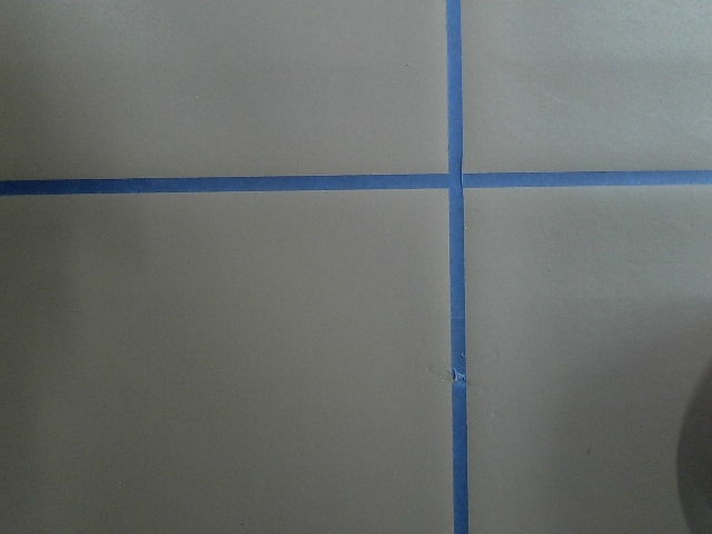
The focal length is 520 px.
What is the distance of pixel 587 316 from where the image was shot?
1.170ft

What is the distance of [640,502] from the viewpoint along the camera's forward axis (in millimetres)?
358

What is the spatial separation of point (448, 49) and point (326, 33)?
0.08 metres

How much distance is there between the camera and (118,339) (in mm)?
354

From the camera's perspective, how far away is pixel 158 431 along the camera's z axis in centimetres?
35.4

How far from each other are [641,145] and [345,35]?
21.7 centimetres

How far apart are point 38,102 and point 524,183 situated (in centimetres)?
33.7

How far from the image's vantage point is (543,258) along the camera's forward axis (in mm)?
356

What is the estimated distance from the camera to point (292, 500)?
0.36 meters

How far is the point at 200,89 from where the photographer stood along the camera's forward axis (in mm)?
353

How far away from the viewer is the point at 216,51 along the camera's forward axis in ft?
1.16

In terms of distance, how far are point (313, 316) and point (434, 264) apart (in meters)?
0.09

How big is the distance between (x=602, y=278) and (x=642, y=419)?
0.334ft

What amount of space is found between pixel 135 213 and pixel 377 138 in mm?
173

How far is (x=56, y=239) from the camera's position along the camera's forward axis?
0.35m

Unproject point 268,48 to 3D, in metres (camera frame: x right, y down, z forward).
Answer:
(-0.060, -0.152, 0.354)

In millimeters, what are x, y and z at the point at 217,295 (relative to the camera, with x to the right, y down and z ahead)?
(-95, 17, 354)

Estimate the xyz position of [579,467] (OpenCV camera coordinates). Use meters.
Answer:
(0.154, 0.137, 0.357)
